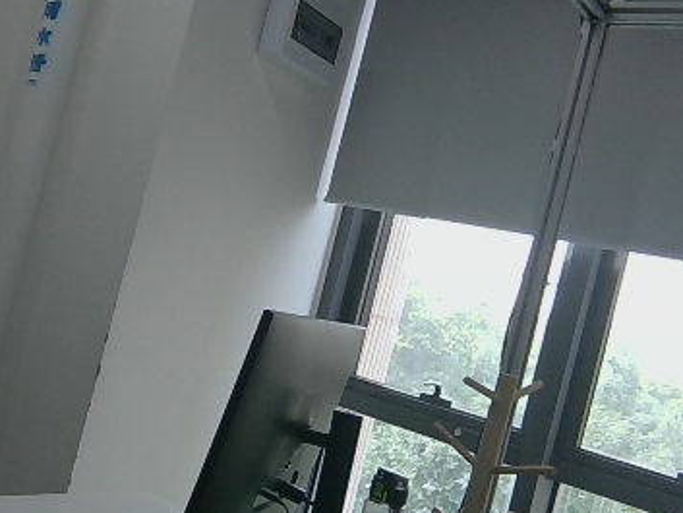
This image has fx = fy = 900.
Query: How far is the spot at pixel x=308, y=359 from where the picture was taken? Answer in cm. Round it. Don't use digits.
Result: one hundred nineteen centimetres
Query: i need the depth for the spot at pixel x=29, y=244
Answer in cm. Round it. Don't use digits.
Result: two hundred fifty-seven centimetres
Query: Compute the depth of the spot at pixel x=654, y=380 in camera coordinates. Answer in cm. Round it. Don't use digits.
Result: two hundred seventy-one centimetres
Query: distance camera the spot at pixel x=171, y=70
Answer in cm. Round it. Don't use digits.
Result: two hundred forty-two centimetres
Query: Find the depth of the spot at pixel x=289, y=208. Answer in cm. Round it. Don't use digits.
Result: three hundred one centimetres
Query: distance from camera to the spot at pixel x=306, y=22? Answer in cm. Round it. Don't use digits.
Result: two hundred eighty-four centimetres
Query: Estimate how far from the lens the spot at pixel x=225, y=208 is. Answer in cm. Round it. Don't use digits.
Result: two hundred seventy-two centimetres
